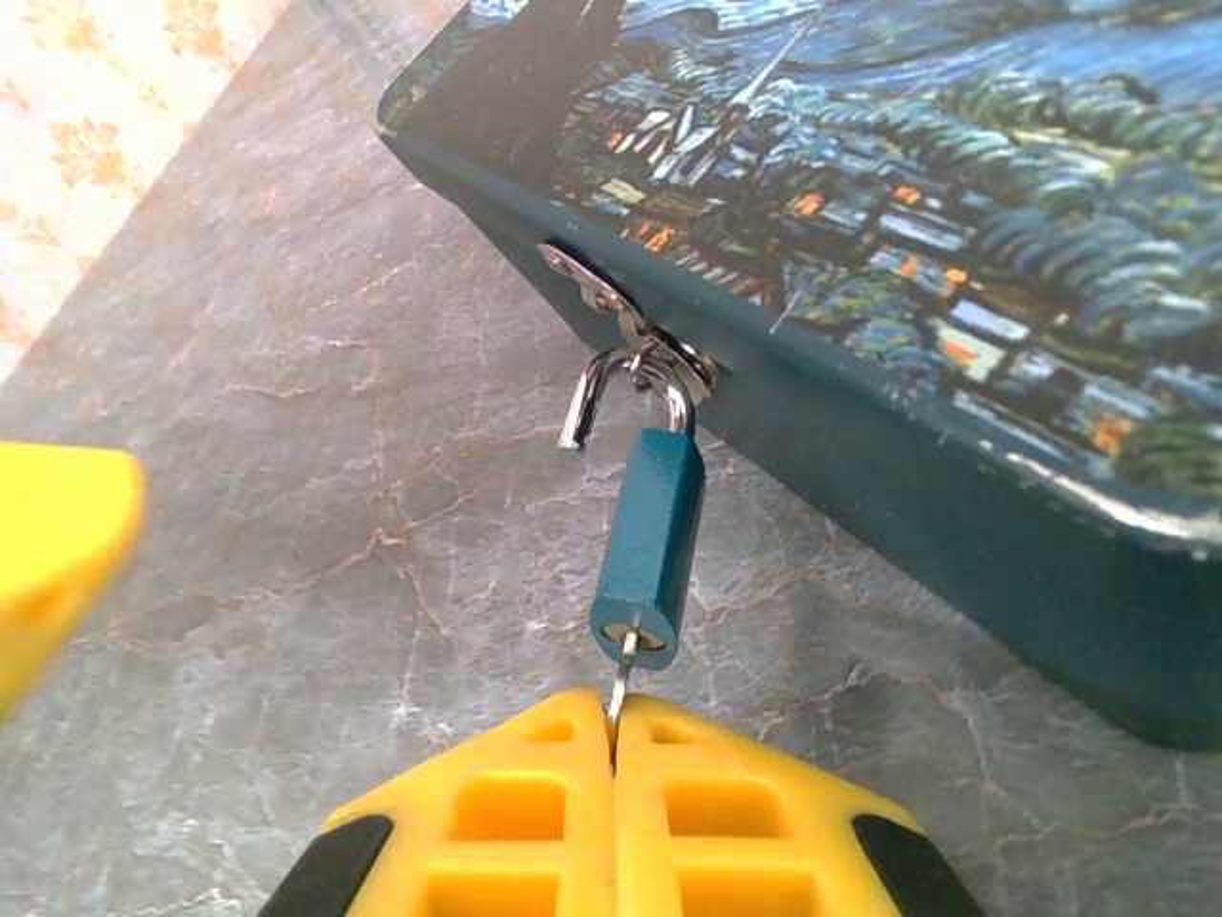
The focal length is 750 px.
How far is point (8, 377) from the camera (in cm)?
48.6
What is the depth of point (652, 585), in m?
0.090
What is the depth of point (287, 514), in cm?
23.5
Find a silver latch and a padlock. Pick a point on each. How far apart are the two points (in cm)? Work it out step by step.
Silver latch: pixel (690, 363), depth: about 11.3 cm
Padlock: pixel (652, 545), depth: about 9.4 cm
Difference in the image plane: about 2.6 cm
Depth difference = 11.3 - 9.4 = 1.9 cm
Straight-line distance = sqrt(difference in the image plane^2 + depth difference^2) = sqrt(2.6^2 + 1.9^2) = 3.2 cm
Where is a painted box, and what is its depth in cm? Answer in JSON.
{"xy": [930, 218], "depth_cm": 7.8}
